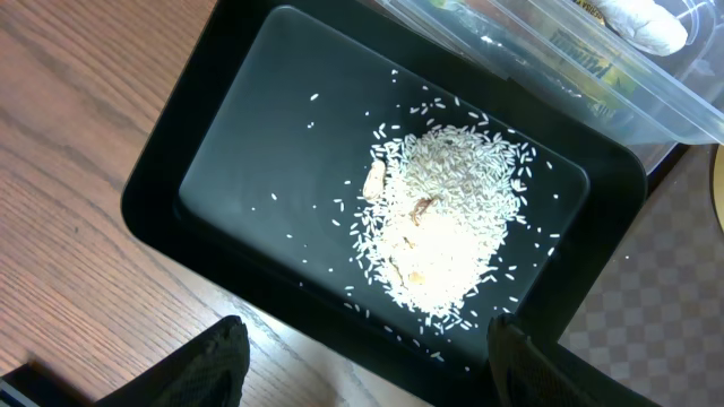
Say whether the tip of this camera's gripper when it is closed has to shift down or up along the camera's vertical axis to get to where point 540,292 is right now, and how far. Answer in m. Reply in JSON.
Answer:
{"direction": "down", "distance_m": 0.025}

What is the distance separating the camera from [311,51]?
248mm

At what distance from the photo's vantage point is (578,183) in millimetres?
245

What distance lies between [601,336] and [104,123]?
38.0cm

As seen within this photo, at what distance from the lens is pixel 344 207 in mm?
253

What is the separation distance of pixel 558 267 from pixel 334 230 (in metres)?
0.152

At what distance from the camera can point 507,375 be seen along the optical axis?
7.6cm

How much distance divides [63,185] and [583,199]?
36.7 cm

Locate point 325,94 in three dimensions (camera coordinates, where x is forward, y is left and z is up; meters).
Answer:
(0.249, 0.027, 0.075)

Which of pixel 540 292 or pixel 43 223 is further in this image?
pixel 43 223

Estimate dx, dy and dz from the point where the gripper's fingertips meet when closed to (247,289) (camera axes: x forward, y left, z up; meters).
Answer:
(0.133, 0.073, -0.020)

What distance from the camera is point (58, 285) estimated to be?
0.885ft

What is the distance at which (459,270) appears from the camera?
0.250 m

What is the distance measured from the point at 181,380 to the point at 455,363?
0.748ft

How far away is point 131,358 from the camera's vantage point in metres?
0.271

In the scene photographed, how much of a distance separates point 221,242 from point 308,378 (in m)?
0.116

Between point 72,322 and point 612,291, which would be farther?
point 72,322

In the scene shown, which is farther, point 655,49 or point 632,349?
point 632,349

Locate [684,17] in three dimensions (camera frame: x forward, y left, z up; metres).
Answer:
(0.235, -0.206, 0.121)

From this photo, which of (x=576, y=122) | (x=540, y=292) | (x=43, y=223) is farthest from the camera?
(x=43, y=223)

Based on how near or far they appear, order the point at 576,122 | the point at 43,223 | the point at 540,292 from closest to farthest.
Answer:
the point at 576,122 → the point at 540,292 → the point at 43,223

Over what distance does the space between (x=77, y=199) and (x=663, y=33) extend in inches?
15.49

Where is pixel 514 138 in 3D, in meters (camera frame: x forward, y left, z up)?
(0.245, -0.099, 0.044)

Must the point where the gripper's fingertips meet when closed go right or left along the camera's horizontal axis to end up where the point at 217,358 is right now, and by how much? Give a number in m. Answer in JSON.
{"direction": "left", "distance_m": 0.032}

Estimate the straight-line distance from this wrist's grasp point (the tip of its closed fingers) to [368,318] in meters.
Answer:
0.169

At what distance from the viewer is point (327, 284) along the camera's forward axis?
0.258m

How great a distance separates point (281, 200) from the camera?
255 millimetres
